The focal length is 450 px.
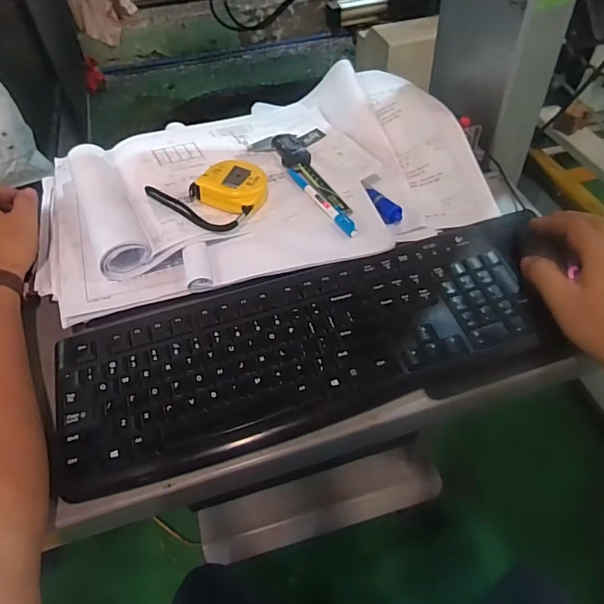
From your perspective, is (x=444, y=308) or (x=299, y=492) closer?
(x=444, y=308)

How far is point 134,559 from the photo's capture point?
1.28 m

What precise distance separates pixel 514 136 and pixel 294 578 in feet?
4.07

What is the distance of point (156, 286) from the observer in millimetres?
449

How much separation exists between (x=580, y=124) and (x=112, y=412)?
1355mm

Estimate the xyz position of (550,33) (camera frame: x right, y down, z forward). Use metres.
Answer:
(0.276, -0.297, 0.500)

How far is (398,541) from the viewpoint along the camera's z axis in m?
1.30

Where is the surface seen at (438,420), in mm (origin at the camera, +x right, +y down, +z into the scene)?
(388, 335, 1288)

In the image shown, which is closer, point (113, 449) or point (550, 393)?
point (113, 449)

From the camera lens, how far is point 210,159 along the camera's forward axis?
0.56 metres

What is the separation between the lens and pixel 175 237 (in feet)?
1.51

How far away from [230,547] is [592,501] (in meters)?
0.90

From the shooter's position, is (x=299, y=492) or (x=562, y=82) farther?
(x=562, y=82)

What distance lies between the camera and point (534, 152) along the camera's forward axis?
137.9 cm

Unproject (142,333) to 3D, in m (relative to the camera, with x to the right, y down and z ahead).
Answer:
(-0.149, 0.029, 0.417)

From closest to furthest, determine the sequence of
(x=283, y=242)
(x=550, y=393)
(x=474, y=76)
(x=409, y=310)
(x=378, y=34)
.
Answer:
(x=409, y=310)
(x=283, y=242)
(x=474, y=76)
(x=550, y=393)
(x=378, y=34)

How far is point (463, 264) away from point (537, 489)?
3.205 ft

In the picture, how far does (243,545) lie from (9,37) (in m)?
2.00

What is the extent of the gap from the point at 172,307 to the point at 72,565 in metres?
1.24

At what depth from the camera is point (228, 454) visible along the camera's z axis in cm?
36.9

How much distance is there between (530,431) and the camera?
1169 millimetres

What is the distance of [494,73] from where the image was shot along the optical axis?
21.74 inches

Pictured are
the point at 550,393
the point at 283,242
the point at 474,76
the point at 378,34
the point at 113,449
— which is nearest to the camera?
the point at 113,449
